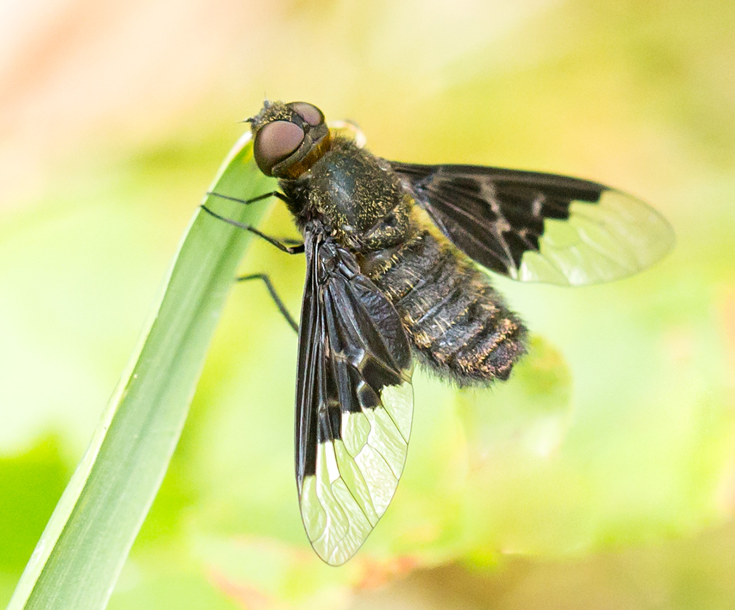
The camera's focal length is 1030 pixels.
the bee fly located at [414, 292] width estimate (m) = 0.011
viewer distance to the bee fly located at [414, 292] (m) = 0.029
